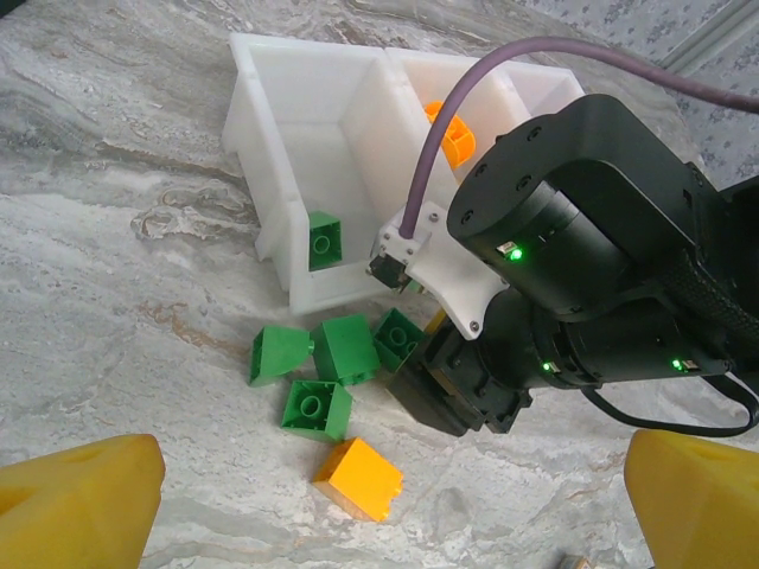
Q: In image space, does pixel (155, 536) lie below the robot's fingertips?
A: Yes.
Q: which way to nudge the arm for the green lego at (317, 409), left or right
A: Pretty sure it's left.
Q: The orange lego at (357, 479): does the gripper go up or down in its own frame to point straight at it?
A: It's down.
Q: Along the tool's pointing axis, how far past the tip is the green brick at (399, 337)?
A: Around 21.6 cm to go.
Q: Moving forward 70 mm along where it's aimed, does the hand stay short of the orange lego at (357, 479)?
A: Yes
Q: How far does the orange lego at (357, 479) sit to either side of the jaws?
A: Approximately 1.9 cm left.
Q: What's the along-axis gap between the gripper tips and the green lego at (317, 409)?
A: Approximately 15.4 cm.
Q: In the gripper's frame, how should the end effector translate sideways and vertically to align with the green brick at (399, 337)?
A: It's 0.6 cm right and 10.6 cm down in the gripper's frame.
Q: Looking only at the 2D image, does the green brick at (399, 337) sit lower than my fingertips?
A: No.
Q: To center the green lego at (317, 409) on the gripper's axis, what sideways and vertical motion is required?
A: To center the green lego at (317, 409) on the tool axis, the gripper moves 4.5 cm left and 11.9 cm down.
